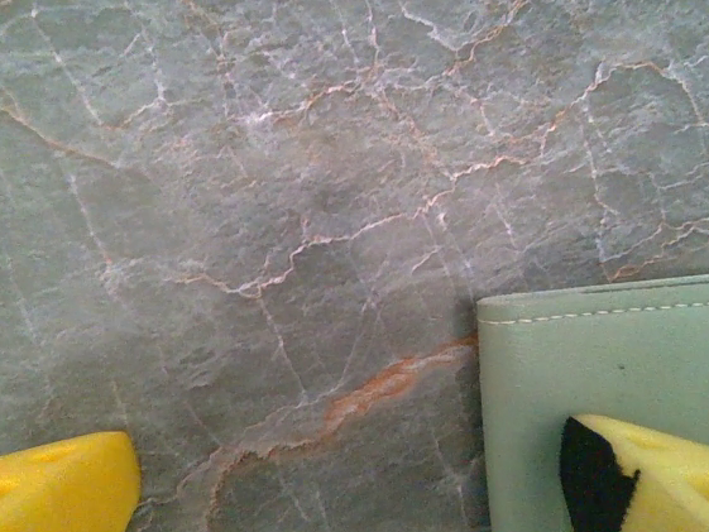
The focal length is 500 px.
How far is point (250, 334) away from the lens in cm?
9.5

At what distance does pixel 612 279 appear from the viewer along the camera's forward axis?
104 mm

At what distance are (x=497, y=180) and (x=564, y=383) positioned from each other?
4.1 centimetres

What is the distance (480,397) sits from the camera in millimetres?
99

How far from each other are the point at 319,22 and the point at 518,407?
0.266 feet

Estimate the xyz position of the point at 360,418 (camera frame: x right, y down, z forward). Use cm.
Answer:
(0.1, 3.0, 9.9)

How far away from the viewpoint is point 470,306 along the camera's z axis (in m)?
0.10

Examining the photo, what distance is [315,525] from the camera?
99mm

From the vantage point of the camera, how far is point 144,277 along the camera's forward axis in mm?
91

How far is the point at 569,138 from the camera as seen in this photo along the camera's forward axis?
101mm

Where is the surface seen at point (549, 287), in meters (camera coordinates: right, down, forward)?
(0.040, 0.004, 0.103)

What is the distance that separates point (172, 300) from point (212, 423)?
2.5 cm

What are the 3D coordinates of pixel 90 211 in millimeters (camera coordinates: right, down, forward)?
(-49, -10, 89)

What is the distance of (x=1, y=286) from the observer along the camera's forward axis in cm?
8.8

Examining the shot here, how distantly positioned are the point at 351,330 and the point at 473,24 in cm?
6.5

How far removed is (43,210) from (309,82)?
0.179ft

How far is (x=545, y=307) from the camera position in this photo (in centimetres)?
9.1
